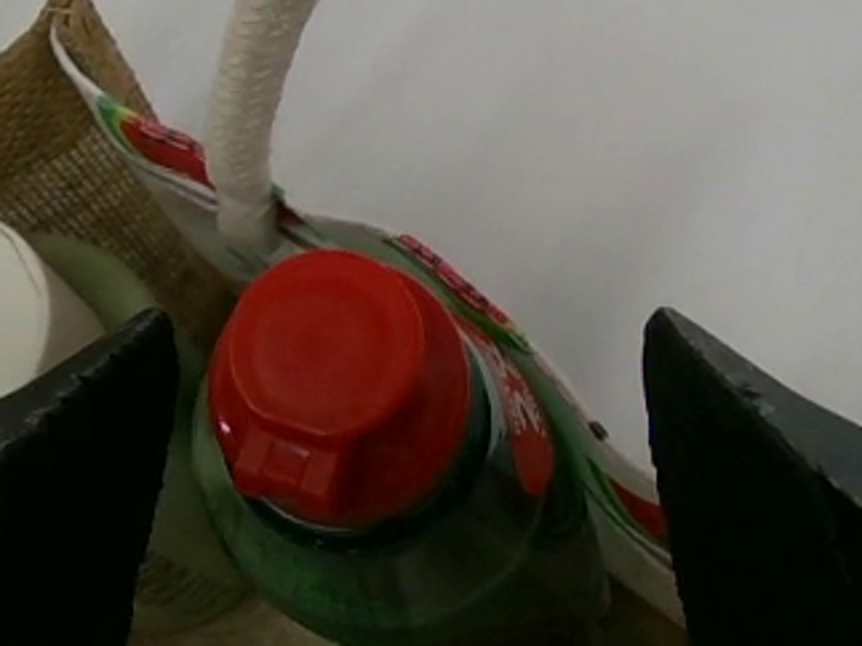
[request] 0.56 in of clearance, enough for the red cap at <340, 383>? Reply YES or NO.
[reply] NO.
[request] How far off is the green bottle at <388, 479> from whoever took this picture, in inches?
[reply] 4.6 in.
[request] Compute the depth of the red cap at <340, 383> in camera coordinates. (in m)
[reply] 0.110 m.
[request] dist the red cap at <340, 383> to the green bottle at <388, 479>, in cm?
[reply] 1.5 cm.
